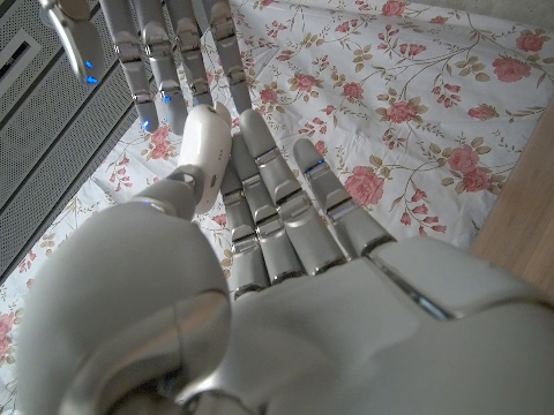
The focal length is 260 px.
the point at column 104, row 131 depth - 132.0 centimetres
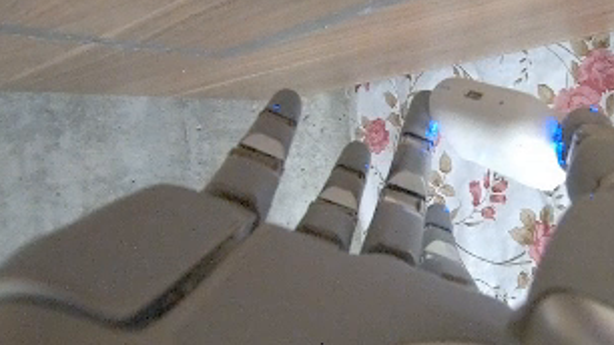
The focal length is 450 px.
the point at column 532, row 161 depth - 13.0 centimetres
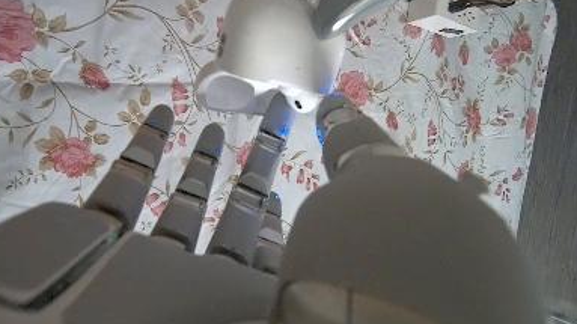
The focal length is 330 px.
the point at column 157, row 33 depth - 51.3 centimetres
